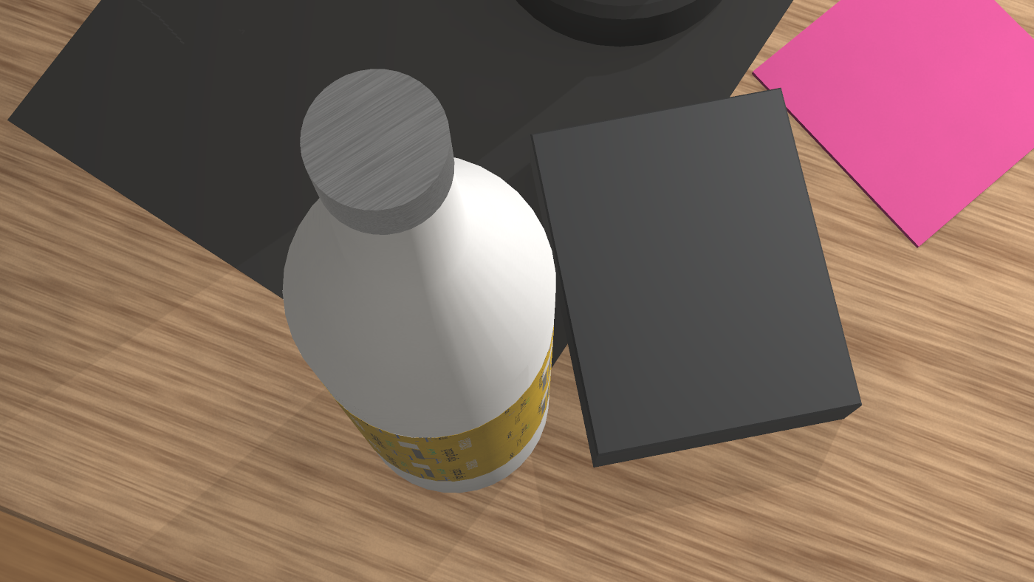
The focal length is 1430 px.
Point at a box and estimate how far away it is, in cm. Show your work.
Location: (691, 278)
Opposite edges: (660, 110), (728, 441)
Span in the image = √((728 − 660)² + (441 − 110)²) = 338 px
Real span ≈ 13.3 cm
Depth = focal length × real span / span in the image = 1430 × 13.3 / 338 = 56.3 cm
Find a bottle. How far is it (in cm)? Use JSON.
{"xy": [419, 287], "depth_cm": 34.1}
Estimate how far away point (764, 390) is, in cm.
54.2
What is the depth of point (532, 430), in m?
0.519
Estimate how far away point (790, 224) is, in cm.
55.8
